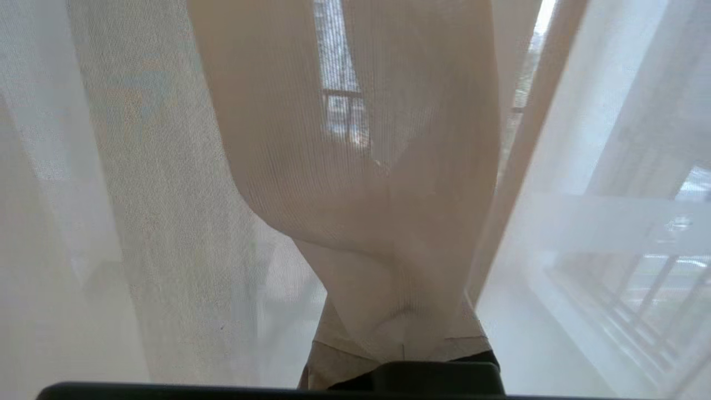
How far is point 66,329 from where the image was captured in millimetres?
351

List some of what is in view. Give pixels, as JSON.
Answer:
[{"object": "sheer curtain", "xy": [355, 183]}]

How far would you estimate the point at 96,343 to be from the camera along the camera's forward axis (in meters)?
0.360
